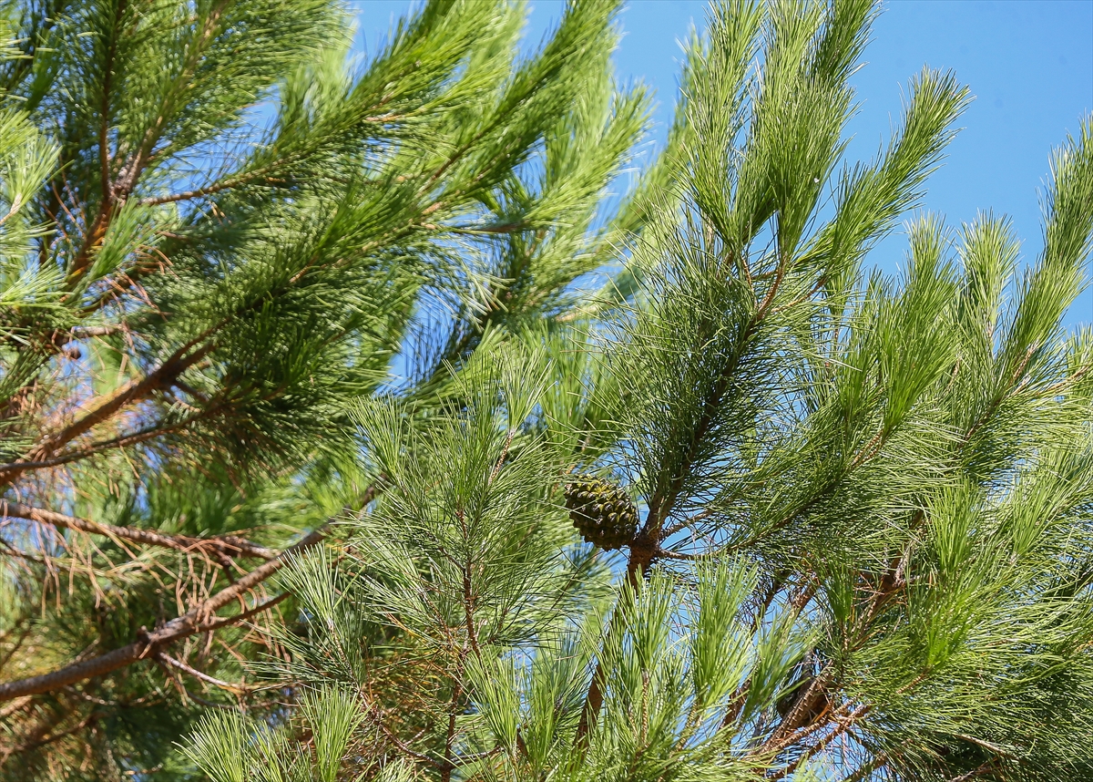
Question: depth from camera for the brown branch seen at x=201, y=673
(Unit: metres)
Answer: It's about 1.952 metres away.

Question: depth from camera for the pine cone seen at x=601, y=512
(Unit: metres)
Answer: It's about 1.339 metres away.

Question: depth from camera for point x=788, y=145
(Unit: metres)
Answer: It's about 1.248 metres away.

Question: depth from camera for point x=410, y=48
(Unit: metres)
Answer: It's about 1.883 metres away.

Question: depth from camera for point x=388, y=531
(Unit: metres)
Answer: It's about 1.394 metres away.

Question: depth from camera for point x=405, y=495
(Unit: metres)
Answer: It's about 1.348 metres away.

